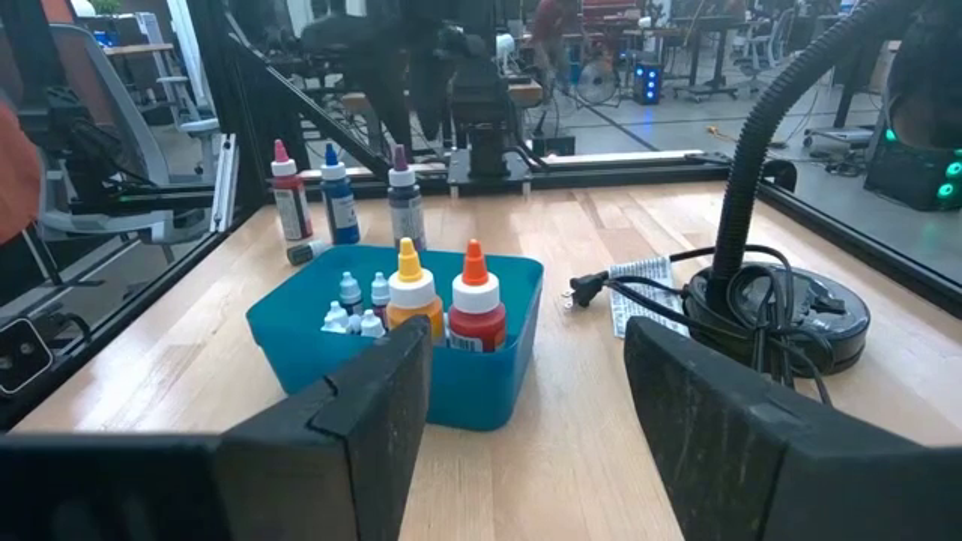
In three-dimensional space, how far apart are the teal tray at 475,377 and the red-capped bottle at 475,314, in millimetres? 37 mm.
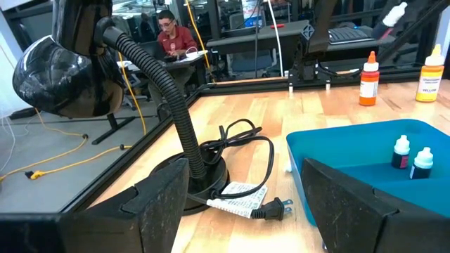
In three-dimensional space, how far apart are the orange bottle at 370,74 and the yellow bottle at 432,71, in millimetres? 114 mm.
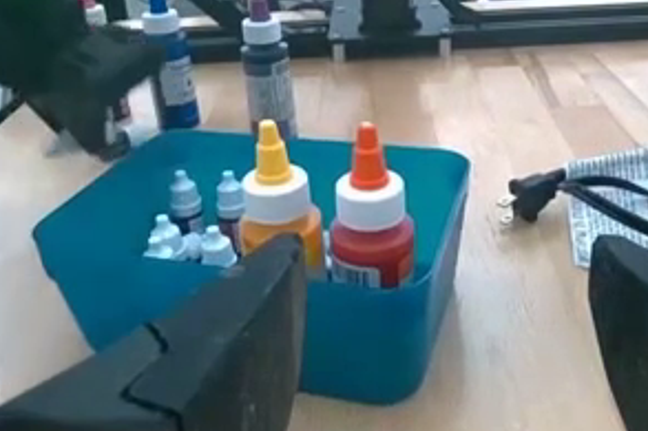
In three-dimensional space, how far apart are the red-capped bottle at 370,233 and the teal tray at 370,326, in millimetres? 37 mm.
